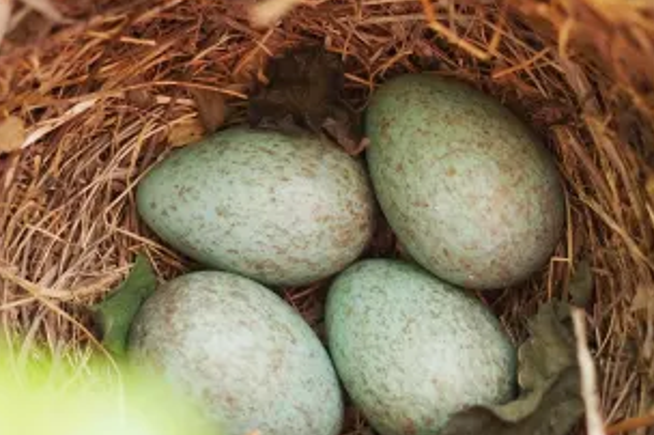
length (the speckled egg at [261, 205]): 2.9 cm
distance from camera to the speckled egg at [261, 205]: 23.0 cm
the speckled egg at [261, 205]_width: 1.8 cm
